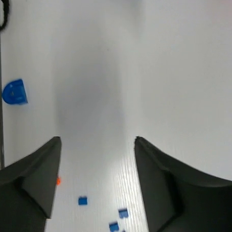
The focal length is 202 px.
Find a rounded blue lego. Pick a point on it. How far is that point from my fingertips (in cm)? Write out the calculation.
Where the fingertips would meet: pixel (97, 141), depth ~ 14.9 cm
Rounded blue lego: pixel (14, 92), depth ~ 36.5 cm
Ahead = object depth - fingertip depth = 36.5 - 14.9 = 21.6 cm
Right of the fingertips ~ -15.5 cm
Down from the fingertips ~ -5.6 cm
Distance = sqrt(ahead**2 + right**2 + down**2) = sqrt(21.6**2 + (-15.5)**2 + (-5.6)**2) = 27.2 cm
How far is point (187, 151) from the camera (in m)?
0.36
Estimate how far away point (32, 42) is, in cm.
38.8
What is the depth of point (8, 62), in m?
0.39
